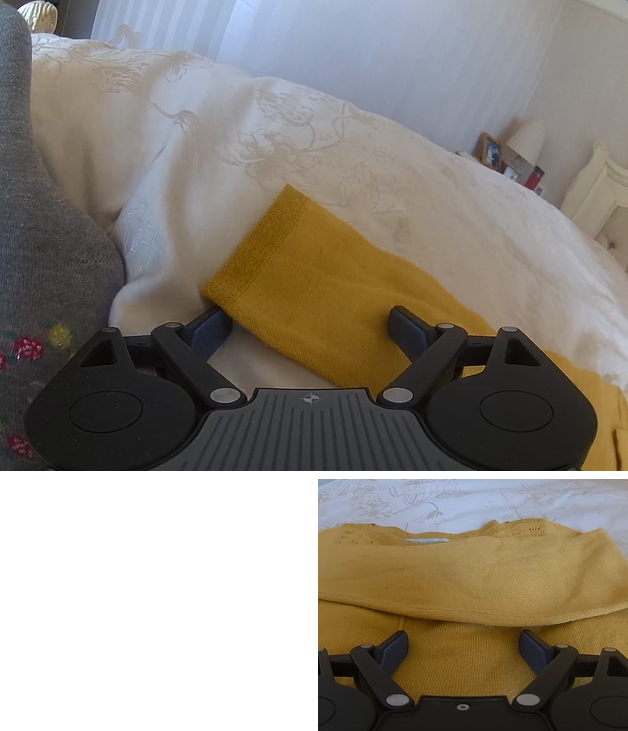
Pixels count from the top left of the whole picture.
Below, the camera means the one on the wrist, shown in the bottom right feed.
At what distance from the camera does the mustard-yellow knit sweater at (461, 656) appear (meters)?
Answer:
0.128
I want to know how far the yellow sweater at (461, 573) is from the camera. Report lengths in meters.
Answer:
0.175
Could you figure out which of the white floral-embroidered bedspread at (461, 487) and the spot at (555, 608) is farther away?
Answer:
white floral-embroidered bedspread at (461, 487)
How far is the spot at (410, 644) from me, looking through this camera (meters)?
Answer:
0.133
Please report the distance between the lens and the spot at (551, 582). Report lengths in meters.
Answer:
0.162
